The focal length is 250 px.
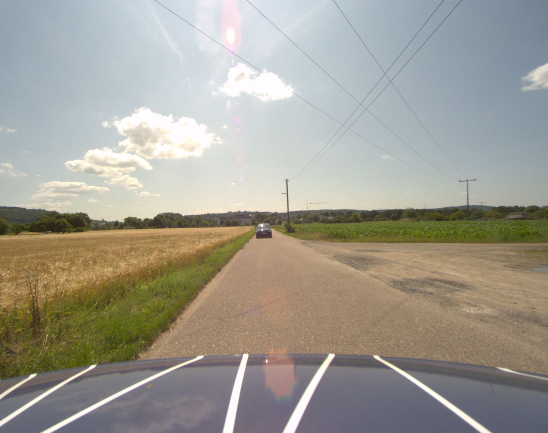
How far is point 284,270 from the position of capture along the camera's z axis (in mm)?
9388

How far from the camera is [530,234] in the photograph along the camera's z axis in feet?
61.9

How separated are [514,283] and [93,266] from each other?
12.5 metres

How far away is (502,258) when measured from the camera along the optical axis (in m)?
12.2

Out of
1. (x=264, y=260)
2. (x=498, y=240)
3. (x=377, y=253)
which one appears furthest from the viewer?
(x=498, y=240)

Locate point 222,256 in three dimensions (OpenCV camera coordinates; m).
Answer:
(-2.60, 1.96, 12.24)

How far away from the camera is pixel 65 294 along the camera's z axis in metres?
4.33

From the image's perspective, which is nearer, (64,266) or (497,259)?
(64,266)

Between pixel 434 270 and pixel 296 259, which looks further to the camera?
pixel 296 259

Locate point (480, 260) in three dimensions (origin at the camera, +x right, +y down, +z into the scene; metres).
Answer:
(8.55, 1.89, 11.71)

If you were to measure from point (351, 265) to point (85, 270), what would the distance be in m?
9.43

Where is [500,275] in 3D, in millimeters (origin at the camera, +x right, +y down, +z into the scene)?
(7097, 1883, 8883)

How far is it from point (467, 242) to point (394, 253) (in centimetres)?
649

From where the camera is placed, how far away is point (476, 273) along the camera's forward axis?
30.0ft

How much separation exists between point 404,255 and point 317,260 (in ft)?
15.7

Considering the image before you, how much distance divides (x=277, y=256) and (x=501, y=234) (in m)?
15.8

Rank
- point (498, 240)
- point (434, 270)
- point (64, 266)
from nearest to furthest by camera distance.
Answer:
point (64, 266) → point (434, 270) → point (498, 240)

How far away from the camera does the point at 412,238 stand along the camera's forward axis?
20.4m

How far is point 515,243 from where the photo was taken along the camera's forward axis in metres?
16.9

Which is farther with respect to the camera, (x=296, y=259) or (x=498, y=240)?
(x=498, y=240)

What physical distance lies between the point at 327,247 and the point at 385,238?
571 cm

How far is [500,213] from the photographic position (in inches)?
3393

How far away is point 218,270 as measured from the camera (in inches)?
326
